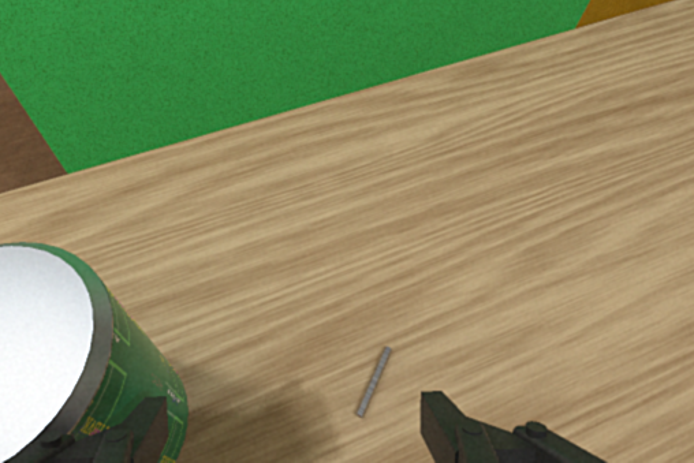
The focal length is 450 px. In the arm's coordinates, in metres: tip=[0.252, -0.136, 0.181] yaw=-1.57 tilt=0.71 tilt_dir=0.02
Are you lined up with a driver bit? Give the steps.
Driver bit: at (373, 381)
Where the gripper would land if lowered vertically: (298, 456)
Offset right in the picture ≈ 0.037 m
Offset up in the picture ≈ 0.031 m
Picture right, in the arm's axes = (cos(yaw), sin(yaw)) = (cos(-1.57), sin(-1.57)) = (0.001, -1.000)
Picture up, in the arm's axes = (-sin(yaw), cos(yaw)) = (1.000, 0.001)
Move = offset right × picture right + offset up × picture up = 0.037 × (0.001, -1.000) + 0.031 × (1.000, 0.001) = (0.031, -0.037) m
New position = tip + move = (0.252, -0.136) + (0.031, -0.037) = (0.283, -0.173) m
Distance to move = √(0.031² + (-0.037)²) = 0.048 m
Lined up (within 0.02 m)? 0.048 ≥ 0.02, so no
